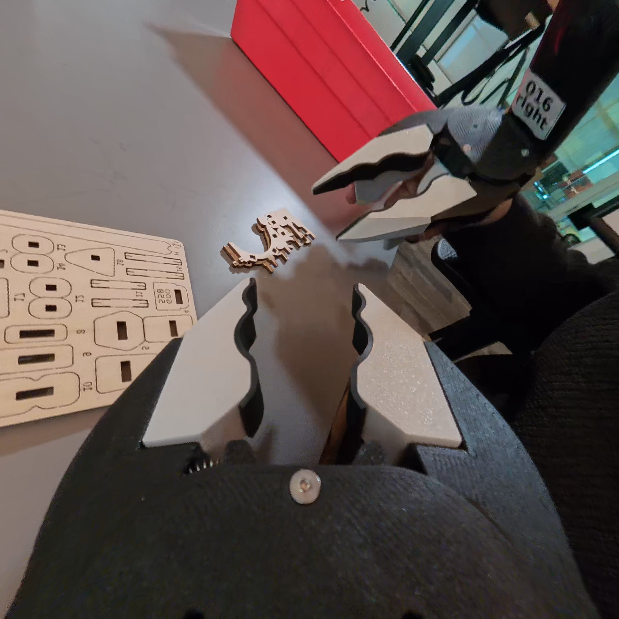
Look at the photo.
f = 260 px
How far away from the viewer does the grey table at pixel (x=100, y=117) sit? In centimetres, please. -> 17.0 cm
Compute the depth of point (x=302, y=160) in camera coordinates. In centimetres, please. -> 30.5 cm
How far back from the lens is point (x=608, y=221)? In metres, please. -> 0.561 m
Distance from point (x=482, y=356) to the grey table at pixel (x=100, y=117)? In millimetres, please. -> 403 mm
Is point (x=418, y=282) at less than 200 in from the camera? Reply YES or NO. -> YES
